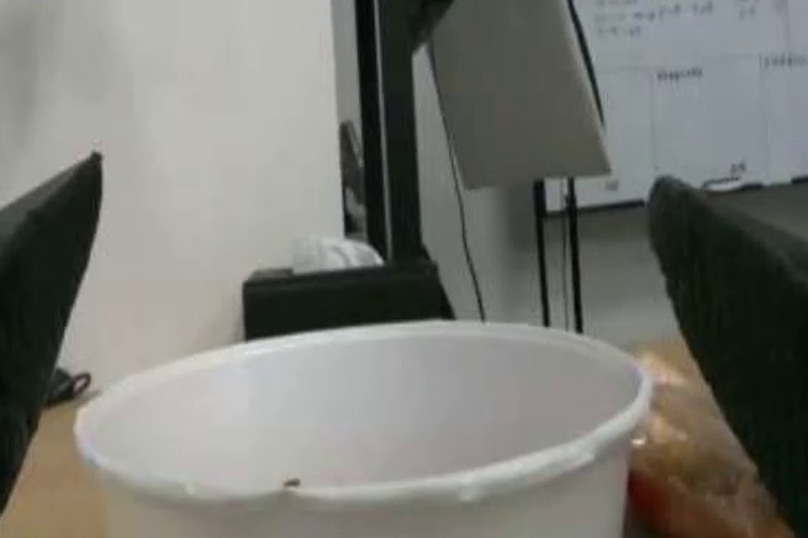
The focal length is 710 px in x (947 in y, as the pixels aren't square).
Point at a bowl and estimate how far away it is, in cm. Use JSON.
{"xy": [360, 490], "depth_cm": 20.6}
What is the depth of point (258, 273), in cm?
82.4
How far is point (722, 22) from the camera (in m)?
2.838
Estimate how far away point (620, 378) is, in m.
0.285
